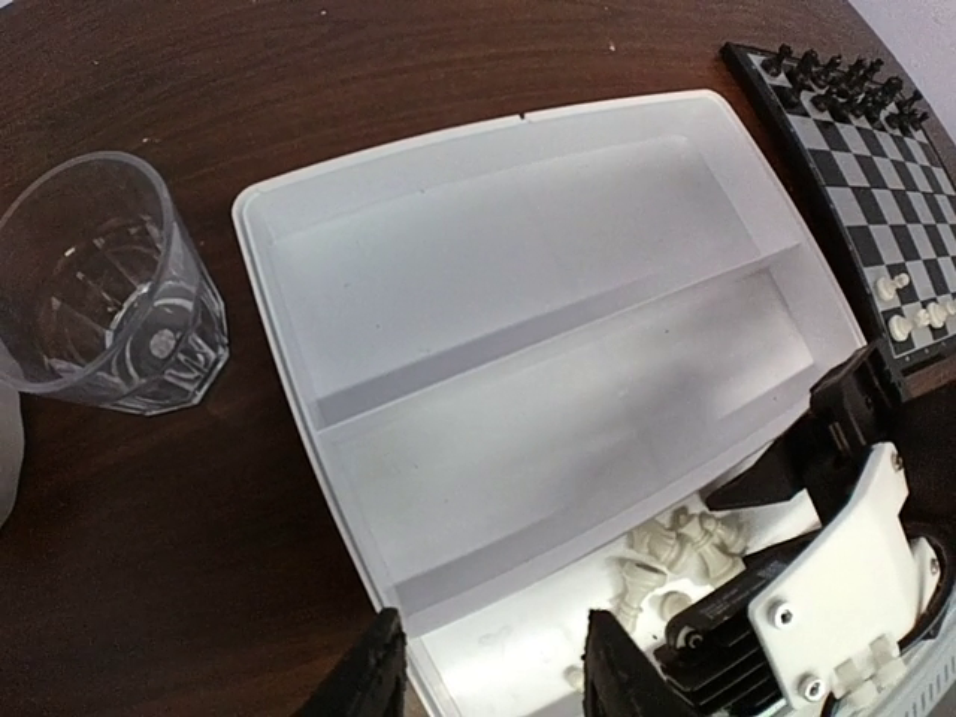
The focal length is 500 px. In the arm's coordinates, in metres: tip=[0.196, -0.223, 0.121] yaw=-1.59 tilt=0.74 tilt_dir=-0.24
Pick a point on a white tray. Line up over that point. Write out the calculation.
White tray: pixel (542, 320)
Spot straight below the gripper: (446, 575)
Gap right in the picture ≈ 0.043 m
Gap up in the picture ≈ 0.113 m
Picture right, in the arm's axes = (cos(yaw), sin(yaw)) = (cos(-1.59), sin(-1.59)) = (-0.019, -1.000)
Picture up, in the arm's axes = (-sin(yaw), cos(yaw)) = (1.000, -0.019)
Move = gap right × picture right + gap up × picture up = 0.043 × (-0.019, -1.000) + 0.113 × (1.000, -0.019) = (0.112, -0.045) m
Goal = tip + move = (0.196, -0.223) + (0.112, -0.045) = (0.308, -0.268) m
Length of the move = √(0.112² + (-0.045)²) = 0.121 m
Lined up before the move (within 0.02 m)? 0.121 ≥ 0.02, so no
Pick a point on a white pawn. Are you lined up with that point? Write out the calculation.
White pawn: pixel (888, 287)
Spot straight below the gripper: (446, 575)
Gap right in the picture ≈ 0.283 m
Gap up in the picture ≈ 0.153 m
Picture right, in the arm's axes = (cos(yaw), sin(yaw)) = (cos(-1.59), sin(-1.59)) = (-0.019, -1.000)
Picture up, in the arm's axes = (-sin(yaw), cos(yaw)) = (1.000, -0.019)
Move = gap right × picture right + gap up × picture up = 0.283 × (-0.019, -1.000) + 0.153 × (1.000, -0.019) = (0.148, -0.286) m
Goal = tip + move = (0.196, -0.223) + (0.148, -0.286) = (0.344, -0.509) m
Length of the move = √(0.148² + (-0.286)²) = 0.322 m
Lined up (within 0.02 m)? 0.322 ≥ 0.02, so no
